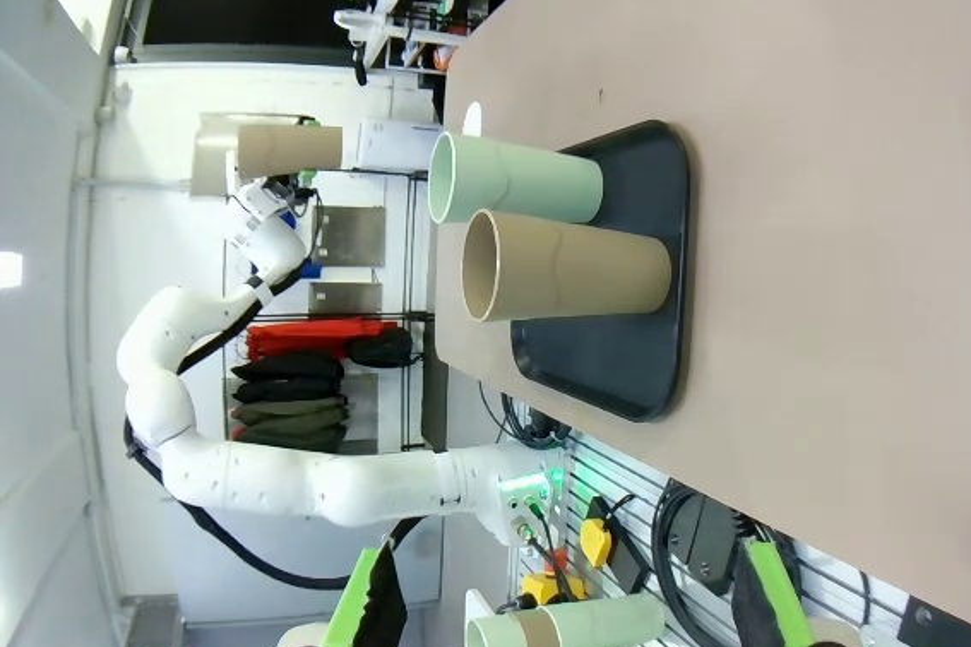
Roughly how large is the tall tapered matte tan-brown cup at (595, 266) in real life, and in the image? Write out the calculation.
Physical size ~ 17.0 cm
Endpoints: (463, 266), (670, 266)
Apparent size = 670 - 463 = 207 px
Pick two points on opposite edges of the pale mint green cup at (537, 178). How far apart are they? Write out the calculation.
Physical size ~ 17.1 cm
Endpoints: (428, 178), (601, 178)
Apparent size = 601 - 428 = 173 px
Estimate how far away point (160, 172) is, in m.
3.556
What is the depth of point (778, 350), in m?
0.403
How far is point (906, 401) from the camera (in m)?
0.311
